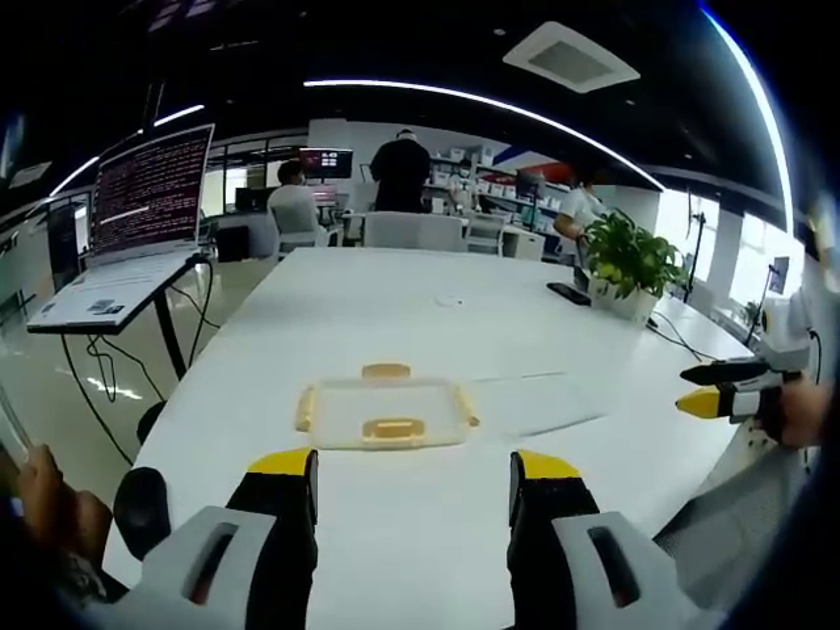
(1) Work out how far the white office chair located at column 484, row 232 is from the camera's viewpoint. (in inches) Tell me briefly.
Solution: Depth: 123.9 inches.
